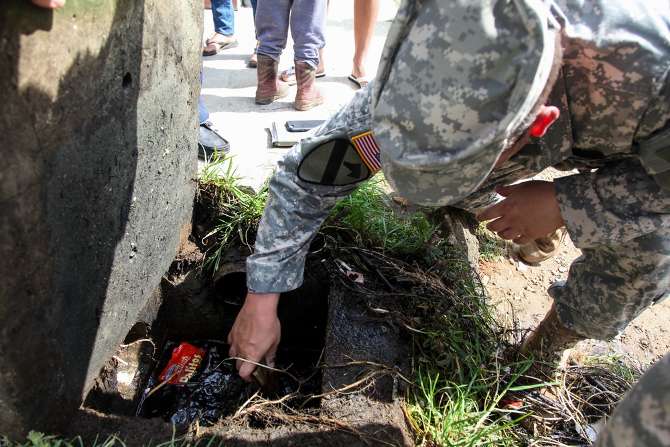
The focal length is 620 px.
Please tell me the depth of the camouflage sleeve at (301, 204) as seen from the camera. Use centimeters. About 125.2 centimeters from the camera.
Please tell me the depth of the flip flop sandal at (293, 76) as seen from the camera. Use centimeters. About 241.8 centimeters from the camera.
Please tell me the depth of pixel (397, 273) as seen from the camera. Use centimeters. About 145.7 centimeters from the camera.
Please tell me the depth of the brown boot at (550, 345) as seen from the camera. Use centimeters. About 141.1 centimeters from the camera.
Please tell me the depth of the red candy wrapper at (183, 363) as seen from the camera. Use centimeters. About 149.7 centimeters from the camera.
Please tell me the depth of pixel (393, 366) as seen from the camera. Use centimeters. About 126.8 centimeters from the camera.
